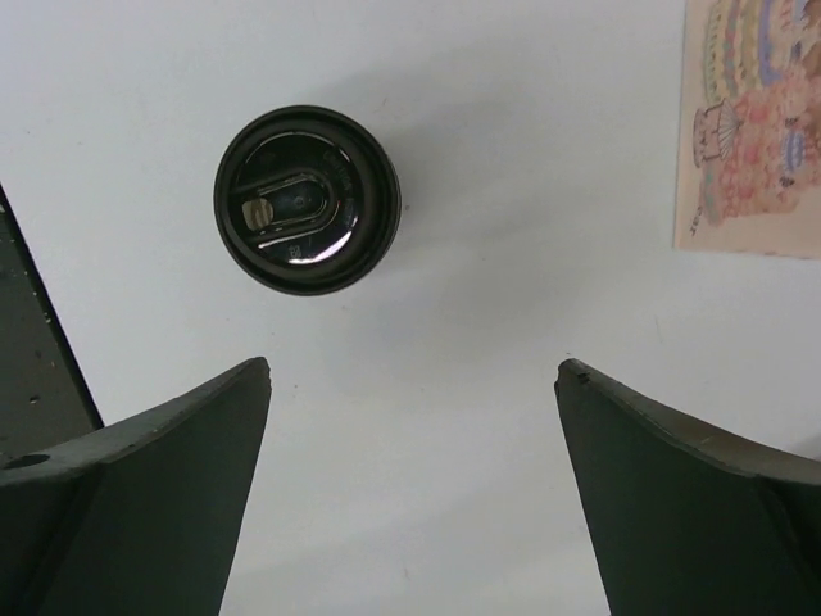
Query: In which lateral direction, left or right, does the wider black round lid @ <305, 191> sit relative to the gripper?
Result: Left
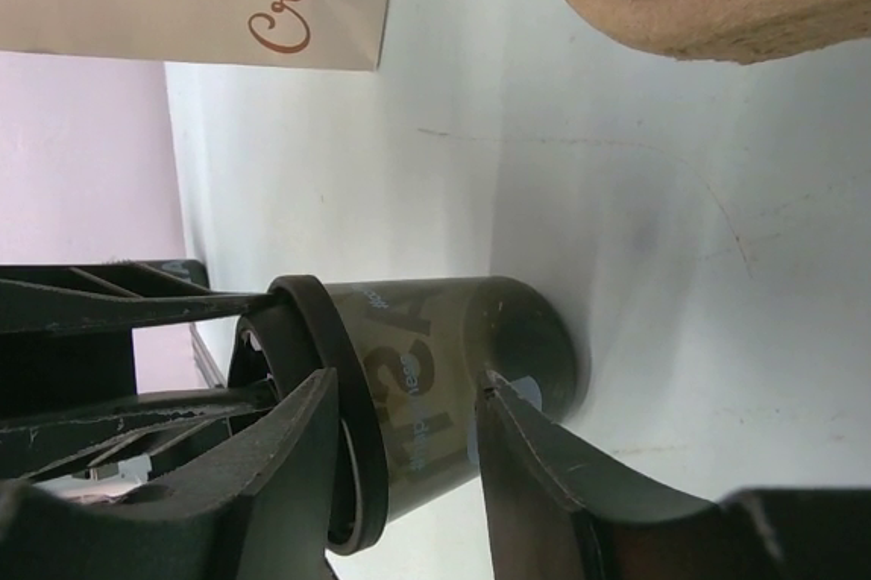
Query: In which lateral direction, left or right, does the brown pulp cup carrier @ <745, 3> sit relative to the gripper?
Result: Right
